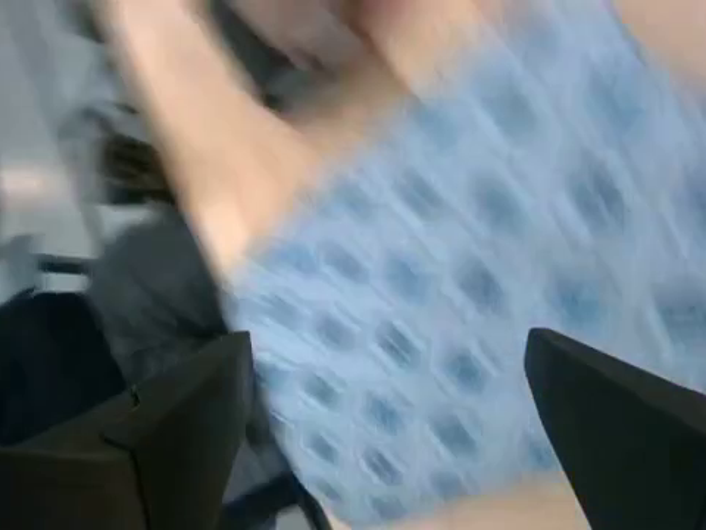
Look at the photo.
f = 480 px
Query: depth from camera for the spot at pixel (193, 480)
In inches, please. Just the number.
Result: 2.9
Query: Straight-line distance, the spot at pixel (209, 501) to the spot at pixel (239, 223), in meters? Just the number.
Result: 0.259
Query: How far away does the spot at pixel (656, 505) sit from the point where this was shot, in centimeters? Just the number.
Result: 6.8
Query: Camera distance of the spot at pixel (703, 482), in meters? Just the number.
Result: 0.060
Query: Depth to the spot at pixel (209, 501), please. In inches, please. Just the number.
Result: 3.2
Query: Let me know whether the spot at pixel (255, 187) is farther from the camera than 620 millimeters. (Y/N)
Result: N
